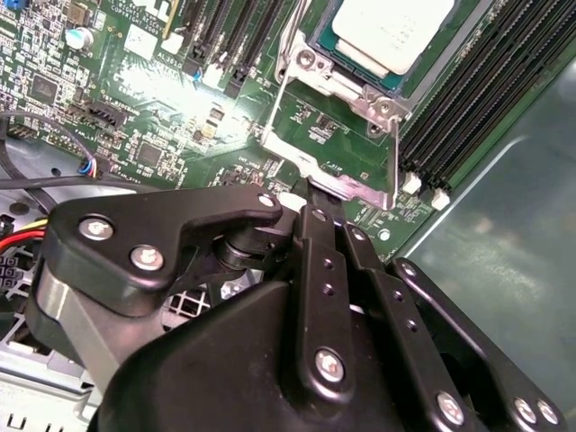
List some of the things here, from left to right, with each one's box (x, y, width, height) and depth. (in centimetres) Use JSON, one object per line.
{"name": "green motherboard", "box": [0, 0, 575, 260], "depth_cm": 17.5}
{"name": "black cable", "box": [0, 176, 159, 17], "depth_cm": 19.0}
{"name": "black cable", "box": [0, 110, 95, 53], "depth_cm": 17.9}
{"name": "black expansion slot", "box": [183, 0, 51, 76], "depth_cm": 15.7}
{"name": "black memory slot", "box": [220, 0, 39, 69], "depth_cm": 16.4}
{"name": "black expansion slot", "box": [224, 0, 60, 98], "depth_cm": 17.0}
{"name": "black memory slot", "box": [244, 0, 40, 68], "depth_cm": 16.3}
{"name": "metal cpu socket bracket", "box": [261, 0, 147, 211], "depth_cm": 16.7}
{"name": "black memory slot", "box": [400, 2, 126, 161], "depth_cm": 19.0}
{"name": "black expansion slot", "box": [400, 0, 176, 190], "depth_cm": 16.9}
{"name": "black memory slot", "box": [402, 2, 134, 167], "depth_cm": 19.1}
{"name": "black memory slot", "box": [419, 7, 143, 167], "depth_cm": 19.0}
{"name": "black memory slot", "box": [441, 18, 135, 164], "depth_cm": 17.8}

